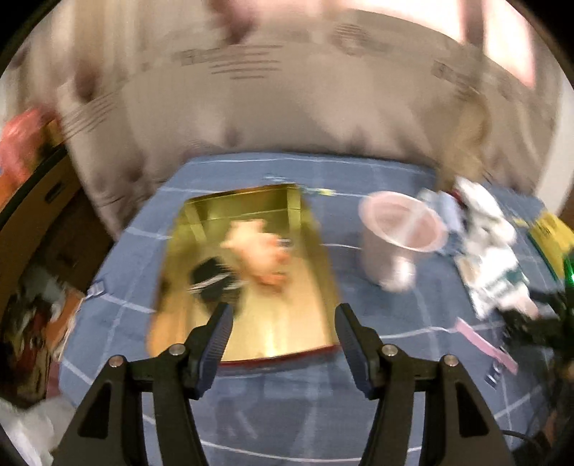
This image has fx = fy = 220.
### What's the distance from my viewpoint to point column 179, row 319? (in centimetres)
Somewhere near 21.9 cm.

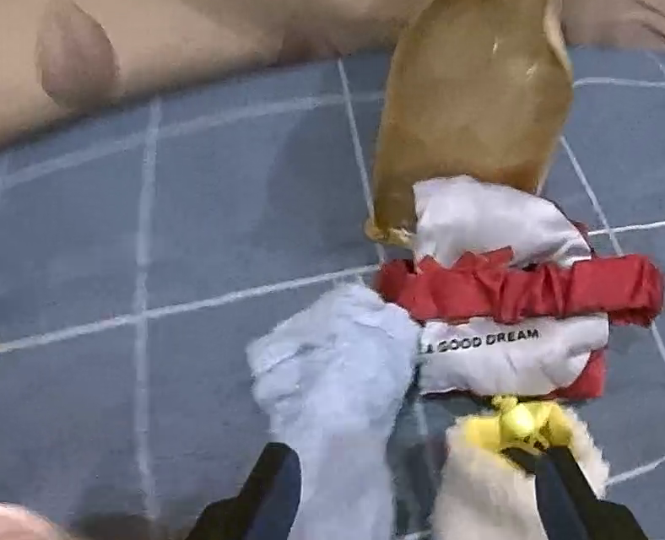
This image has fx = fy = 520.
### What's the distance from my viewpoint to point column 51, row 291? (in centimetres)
Somewhere near 25.8 cm.

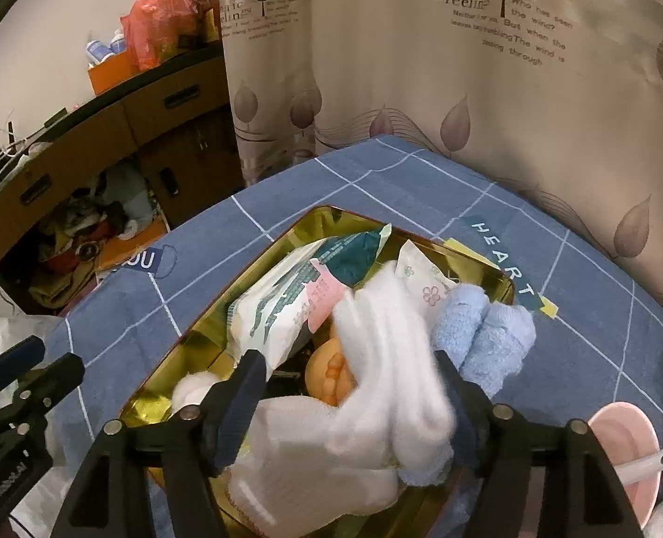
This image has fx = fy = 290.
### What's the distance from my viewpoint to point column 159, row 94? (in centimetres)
Somewhere near 48.4 cm.

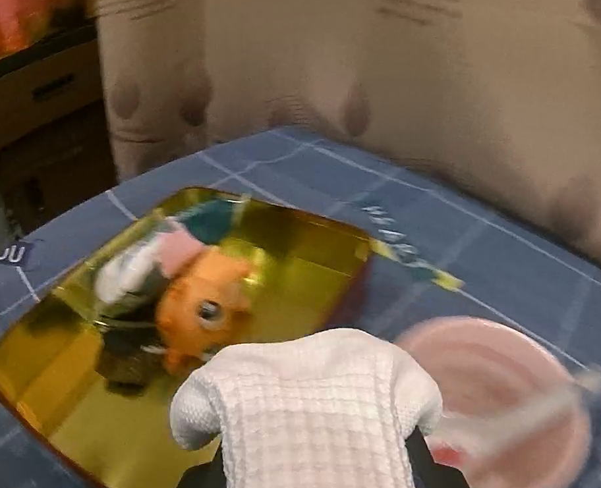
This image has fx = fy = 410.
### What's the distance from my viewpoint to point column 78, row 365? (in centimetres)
Somewhere near 24.3 cm.

